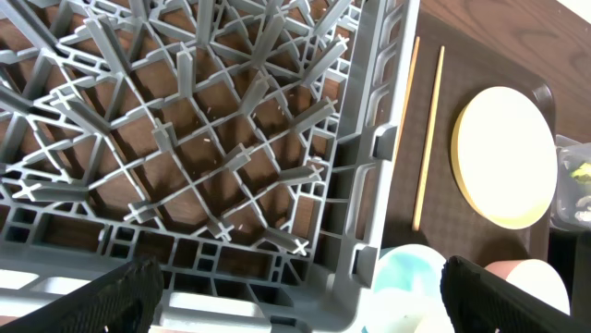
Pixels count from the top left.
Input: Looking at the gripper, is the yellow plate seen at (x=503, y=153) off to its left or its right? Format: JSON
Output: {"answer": "right"}
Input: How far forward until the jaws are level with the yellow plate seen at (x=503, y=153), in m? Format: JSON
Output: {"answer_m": 0.305}
